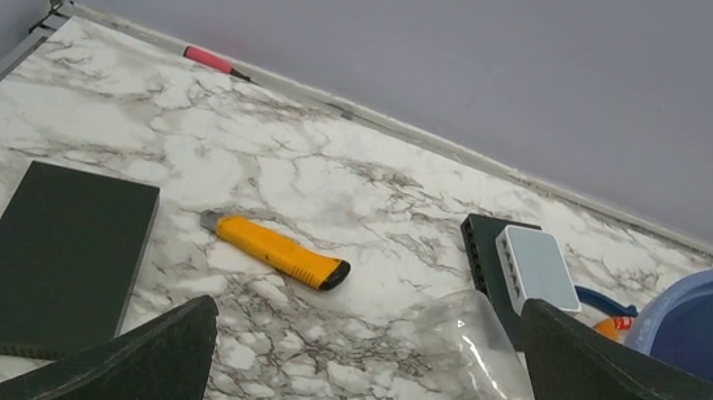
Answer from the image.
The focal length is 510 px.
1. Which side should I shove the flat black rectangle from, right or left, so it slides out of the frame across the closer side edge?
right
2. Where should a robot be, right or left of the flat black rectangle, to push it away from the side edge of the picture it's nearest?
left
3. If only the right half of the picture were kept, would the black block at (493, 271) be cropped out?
no
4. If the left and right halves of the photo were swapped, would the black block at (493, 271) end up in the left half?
yes
